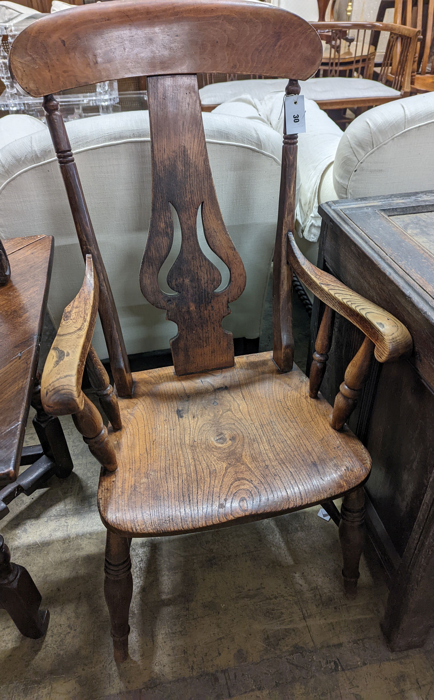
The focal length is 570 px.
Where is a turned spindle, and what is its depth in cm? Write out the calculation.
Position in the image: (279, 252)
Endpoints: (281, 369), (290, 82)
Span in pixels = sqrt((290 - 281)^2 + (369 - 82)^2) = 287 px
Physical span ≈ 49.9 cm
Distance = focal length * physical span / span in pixels = 570 * 49.9 / 287 = 99.1 cm
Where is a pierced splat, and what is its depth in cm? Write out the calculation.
Position in the image: (186, 201)
Endpoints: (169, 77), (203, 371)
Span in pixels = sqrt((203 - 169)^2 + (371 - 77)^2) = 296 px
Physical span ≈ 50.1 cm
Distance = focal length * physical span / span in pixels = 570 * 50.1 / 296 = 96.5 cm
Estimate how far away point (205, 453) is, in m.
0.89
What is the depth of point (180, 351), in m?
1.02
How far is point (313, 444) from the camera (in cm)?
88.8
